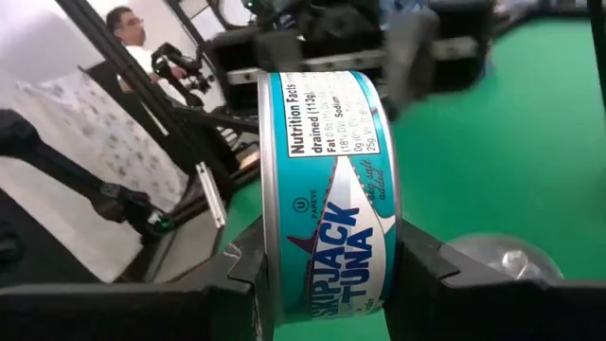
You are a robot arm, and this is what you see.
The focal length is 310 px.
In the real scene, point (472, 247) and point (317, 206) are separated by 19.6 cm, point to point.
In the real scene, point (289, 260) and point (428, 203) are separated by 33.2 cm, point to point.
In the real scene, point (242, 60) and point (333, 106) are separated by 16.4 cm, point to point.
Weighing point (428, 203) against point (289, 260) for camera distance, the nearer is point (289, 260).
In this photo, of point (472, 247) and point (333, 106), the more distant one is point (472, 247).
